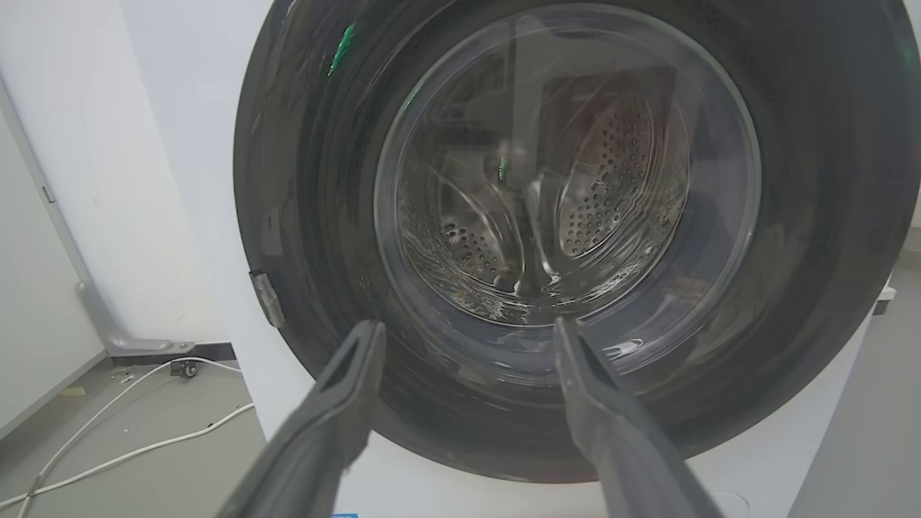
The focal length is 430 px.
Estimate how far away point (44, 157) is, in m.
0.874
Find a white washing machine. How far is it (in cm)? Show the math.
Pixel: (471, 168)
Edges: (212, 284), (882, 284)
Size in the image = 882 - 212 = 670 px
Real size ~ 54.5 cm
Depth = focal length * real size / size in the image = 430 * 54.5 / 670 = 35.0 cm
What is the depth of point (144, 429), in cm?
90.1
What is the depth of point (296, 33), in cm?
26.8
